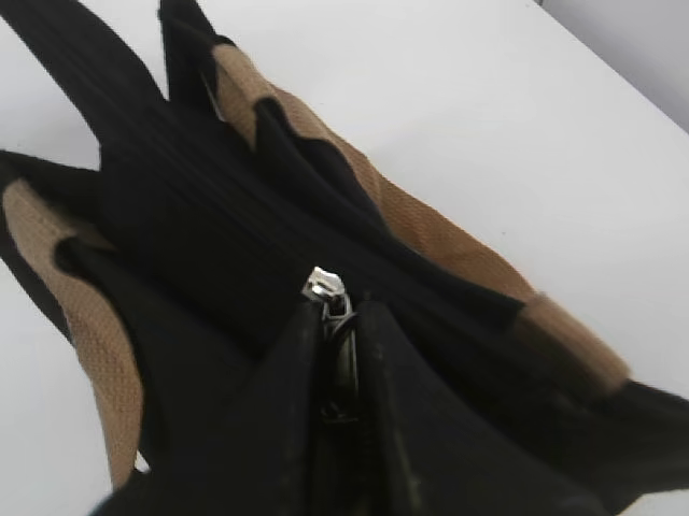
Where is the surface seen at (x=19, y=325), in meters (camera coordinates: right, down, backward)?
(-0.199, 0.053, -0.324)

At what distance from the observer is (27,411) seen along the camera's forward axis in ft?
0.995

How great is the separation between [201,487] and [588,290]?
291mm

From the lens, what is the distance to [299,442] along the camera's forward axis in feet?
0.228

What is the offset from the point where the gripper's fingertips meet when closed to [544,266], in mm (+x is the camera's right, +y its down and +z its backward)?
(118, -9, -192)

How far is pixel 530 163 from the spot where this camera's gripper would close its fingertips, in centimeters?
26.2

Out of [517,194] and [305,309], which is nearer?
[305,309]

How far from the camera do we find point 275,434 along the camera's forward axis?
0.233 ft

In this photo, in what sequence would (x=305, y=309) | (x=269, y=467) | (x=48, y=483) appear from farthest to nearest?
(x=48, y=483), (x=305, y=309), (x=269, y=467)

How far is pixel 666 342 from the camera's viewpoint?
0.952 ft

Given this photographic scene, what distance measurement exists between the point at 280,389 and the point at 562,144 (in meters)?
0.316

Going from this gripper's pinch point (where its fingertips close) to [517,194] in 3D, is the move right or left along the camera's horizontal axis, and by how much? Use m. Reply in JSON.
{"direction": "right", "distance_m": 0.109}

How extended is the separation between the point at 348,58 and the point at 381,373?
341 millimetres

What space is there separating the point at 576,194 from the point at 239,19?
282 mm

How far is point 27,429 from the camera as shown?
0.981 feet

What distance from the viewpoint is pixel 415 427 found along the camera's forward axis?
2.87 inches

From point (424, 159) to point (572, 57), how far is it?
133 mm

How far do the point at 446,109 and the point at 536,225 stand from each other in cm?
10.3

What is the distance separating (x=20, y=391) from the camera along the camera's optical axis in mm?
308

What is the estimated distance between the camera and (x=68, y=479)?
285mm

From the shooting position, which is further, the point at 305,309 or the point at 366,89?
the point at 366,89

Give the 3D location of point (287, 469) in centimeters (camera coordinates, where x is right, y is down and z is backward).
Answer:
(-0.7, 2.7, -6.3)

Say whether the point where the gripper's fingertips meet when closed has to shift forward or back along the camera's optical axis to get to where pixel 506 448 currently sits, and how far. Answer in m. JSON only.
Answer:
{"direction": "back", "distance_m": 0.053}

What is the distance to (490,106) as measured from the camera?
0.363 m

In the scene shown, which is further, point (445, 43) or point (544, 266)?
point (445, 43)

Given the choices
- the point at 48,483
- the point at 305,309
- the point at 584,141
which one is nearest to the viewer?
the point at 305,309

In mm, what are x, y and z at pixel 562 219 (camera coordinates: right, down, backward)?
(132, -11, -325)
